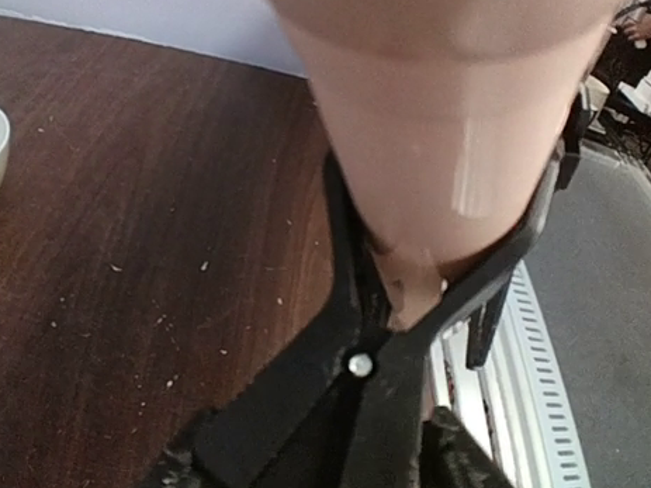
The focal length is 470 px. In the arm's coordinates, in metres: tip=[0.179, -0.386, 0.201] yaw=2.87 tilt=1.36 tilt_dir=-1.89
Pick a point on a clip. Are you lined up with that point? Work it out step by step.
Clip: pixel (350, 364)
Going straight down, the gripper lands at: (325, 429)
Error right in the image ≈ 0.001 m
Error up in the image ≈ 0.007 m
Image right, in the arm's axes = (cos(yaw), sin(yaw)) = (cos(2.87), sin(2.87)) = (-0.963, 0.268)
Image up, in the arm's axes = (-sin(yaw), cos(yaw)) = (-0.268, -0.963)
Move = error right × image right + error up × image up = 0.001 × (-0.963, 0.268) + 0.007 × (-0.268, -0.963) = (-0.003, -0.006) m
Goal = tip + move = (0.179, -0.386) + (-0.003, -0.006) = (0.176, -0.392) m
Length of the move = √((-0.003)² + (-0.006)²) = 0.007 m
Lined up (within 0.02 m)? 0.007 < 0.02, so yes
